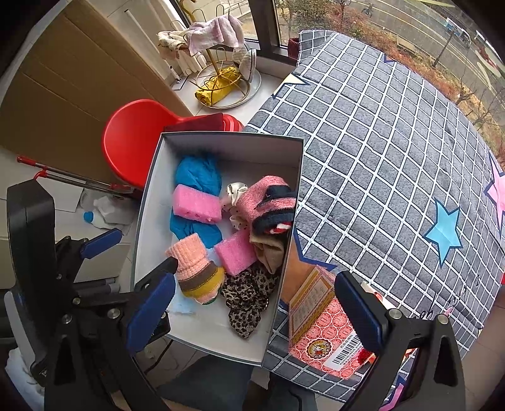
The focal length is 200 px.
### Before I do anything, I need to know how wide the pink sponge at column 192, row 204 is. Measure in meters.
0.042 m

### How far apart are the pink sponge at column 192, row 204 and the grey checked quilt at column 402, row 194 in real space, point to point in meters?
0.345 m

